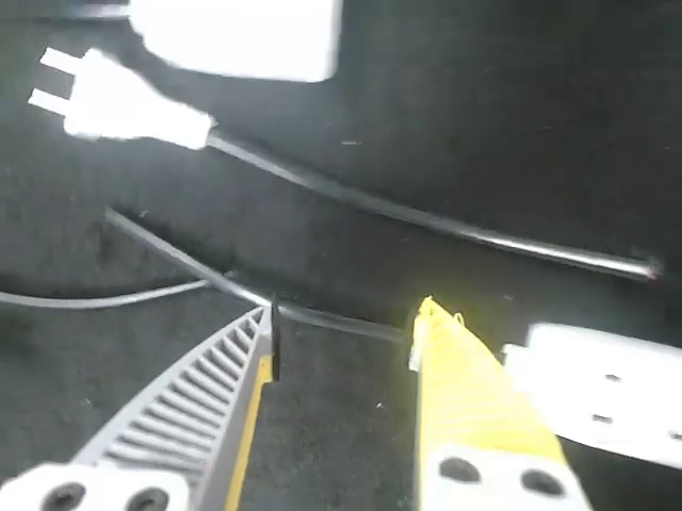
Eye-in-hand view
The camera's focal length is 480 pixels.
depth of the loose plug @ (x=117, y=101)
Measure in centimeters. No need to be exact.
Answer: ~14 centimeters
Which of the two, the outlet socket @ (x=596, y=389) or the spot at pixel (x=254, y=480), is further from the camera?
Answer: The spot at pixel (x=254, y=480)
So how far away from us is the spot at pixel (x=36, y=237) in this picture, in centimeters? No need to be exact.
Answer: ~16 centimeters
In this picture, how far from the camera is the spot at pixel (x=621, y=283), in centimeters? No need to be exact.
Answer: ~15 centimeters
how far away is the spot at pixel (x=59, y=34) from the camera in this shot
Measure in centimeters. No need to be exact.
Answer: ~15 centimeters
